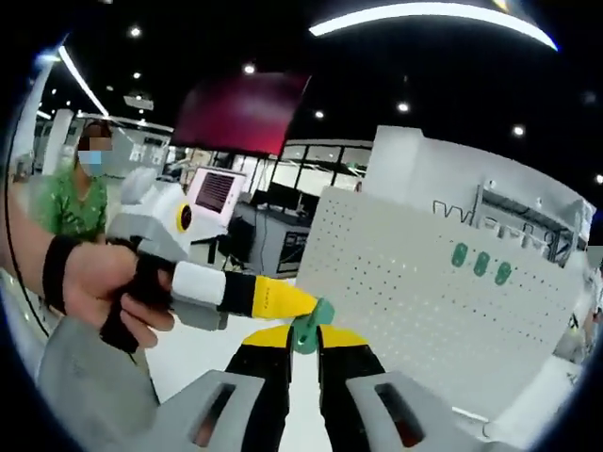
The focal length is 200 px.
depth to the surface at column 269, row 223: 8 ft
the surface at column 203, row 86 distance from viewpoint: 2 ft
nearest pick (the surface at column 278, row 209, the surface at column 385, row 272): the surface at column 385, row 272
